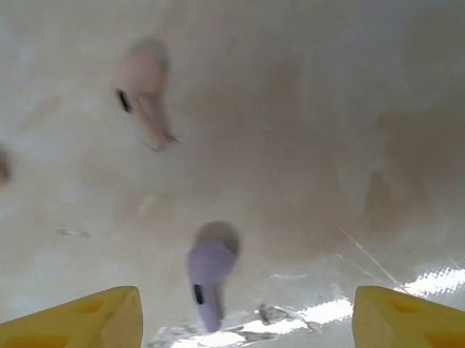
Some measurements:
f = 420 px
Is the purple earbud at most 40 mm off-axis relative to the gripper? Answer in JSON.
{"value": true}
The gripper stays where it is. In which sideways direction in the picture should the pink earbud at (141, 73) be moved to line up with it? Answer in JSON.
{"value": "right"}
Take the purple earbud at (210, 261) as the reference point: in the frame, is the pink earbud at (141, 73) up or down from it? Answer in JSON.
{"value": "up"}
